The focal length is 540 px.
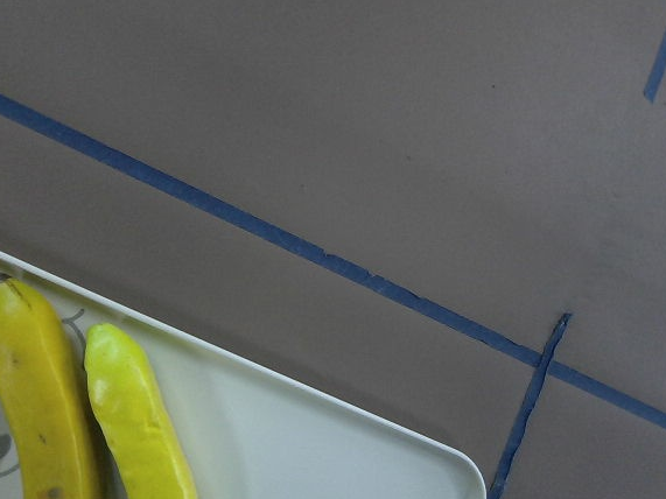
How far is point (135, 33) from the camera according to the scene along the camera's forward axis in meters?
0.311

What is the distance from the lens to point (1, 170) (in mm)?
292

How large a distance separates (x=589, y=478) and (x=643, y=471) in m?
0.044

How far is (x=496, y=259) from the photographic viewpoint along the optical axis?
35.2 cm

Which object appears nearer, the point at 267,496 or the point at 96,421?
the point at 96,421

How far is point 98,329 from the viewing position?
0.280 meters

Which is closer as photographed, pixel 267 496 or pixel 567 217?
pixel 267 496

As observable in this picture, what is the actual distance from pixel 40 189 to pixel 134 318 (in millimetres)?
86

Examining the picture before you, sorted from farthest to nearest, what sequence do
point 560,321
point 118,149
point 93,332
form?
point 560,321 → point 118,149 → point 93,332

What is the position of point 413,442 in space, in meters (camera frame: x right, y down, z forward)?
(0.049, 0.118, 0.329)

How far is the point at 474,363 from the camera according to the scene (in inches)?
13.59

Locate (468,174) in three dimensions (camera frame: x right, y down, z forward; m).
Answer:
(0.088, -0.049, 0.351)

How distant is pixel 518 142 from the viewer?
36.0 cm

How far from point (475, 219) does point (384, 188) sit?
6.4 centimetres

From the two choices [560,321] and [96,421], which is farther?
[560,321]

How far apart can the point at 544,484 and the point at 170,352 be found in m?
0.254

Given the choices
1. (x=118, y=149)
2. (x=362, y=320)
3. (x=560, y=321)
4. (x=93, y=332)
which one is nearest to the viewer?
(x=93, y=332)

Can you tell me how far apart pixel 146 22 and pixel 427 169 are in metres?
0.186

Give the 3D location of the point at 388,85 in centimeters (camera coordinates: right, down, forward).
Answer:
(3.5, -10.3, 34.3)

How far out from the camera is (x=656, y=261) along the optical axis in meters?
0.380

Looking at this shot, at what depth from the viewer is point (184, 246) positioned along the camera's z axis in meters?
0.310

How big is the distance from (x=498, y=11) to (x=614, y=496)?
0.339 metres

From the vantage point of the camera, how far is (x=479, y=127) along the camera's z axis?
355 millimetres
